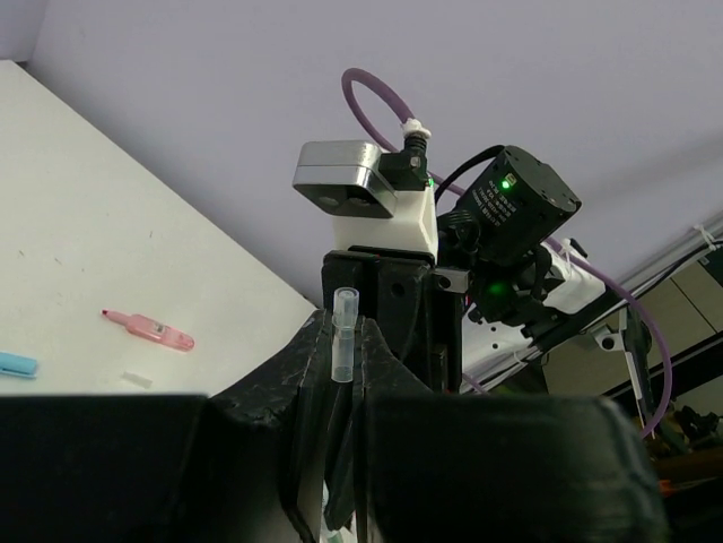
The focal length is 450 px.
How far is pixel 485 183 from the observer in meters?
0.271

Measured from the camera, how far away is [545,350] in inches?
22.77

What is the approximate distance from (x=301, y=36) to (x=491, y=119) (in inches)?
12.37

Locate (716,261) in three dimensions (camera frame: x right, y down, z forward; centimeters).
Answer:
(59.9, -2.3, 74.0)

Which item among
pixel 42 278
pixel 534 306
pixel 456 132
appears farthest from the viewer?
pixel 456 132

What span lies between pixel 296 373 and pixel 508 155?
224 millimetres

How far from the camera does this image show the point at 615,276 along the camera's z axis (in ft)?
2.412

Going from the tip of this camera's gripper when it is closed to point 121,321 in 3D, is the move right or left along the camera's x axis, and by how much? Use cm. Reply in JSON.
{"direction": "left", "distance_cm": 29.4}

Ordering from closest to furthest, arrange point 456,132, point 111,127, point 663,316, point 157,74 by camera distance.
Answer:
1. point 456,132
2. point 157,74
3. point 111,127
4. point 663,316

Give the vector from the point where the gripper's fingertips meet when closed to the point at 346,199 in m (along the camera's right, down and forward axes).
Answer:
(-0.001, -0.053, 0.067)

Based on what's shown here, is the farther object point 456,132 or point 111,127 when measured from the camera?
point 111,127

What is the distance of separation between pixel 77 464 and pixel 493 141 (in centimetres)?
71.9

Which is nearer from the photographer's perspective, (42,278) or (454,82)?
(42,278)

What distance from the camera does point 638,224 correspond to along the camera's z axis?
691 millimetres

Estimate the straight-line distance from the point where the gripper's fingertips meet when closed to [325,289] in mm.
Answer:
89

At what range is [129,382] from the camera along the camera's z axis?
51.3 centimetres

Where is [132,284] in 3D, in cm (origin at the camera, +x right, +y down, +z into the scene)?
(-31.2, 1.2, 60.2)

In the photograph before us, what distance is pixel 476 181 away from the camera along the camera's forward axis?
0.915 feet

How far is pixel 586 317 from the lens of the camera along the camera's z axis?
536 millimetres

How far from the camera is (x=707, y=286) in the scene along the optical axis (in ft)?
9.112

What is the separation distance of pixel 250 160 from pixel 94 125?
0.980 feet

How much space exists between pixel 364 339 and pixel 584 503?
0.290 ft

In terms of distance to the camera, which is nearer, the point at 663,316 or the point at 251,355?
the point at 251,355

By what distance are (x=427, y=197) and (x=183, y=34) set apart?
66.1 cm

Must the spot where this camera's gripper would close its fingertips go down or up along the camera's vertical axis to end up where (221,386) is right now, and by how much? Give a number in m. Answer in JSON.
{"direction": "down", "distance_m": 0.132}

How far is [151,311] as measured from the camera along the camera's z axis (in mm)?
595

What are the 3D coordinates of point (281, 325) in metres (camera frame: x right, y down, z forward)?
(-0.135, 0.084, 0.751)
